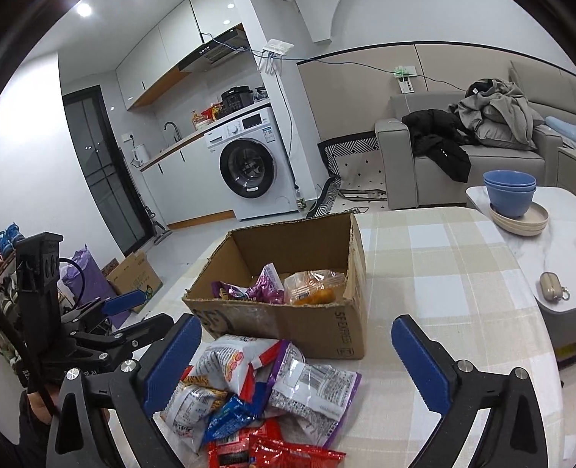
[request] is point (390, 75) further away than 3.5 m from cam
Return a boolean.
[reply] False
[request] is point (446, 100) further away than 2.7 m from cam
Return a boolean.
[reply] False
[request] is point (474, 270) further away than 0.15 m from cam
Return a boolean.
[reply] True
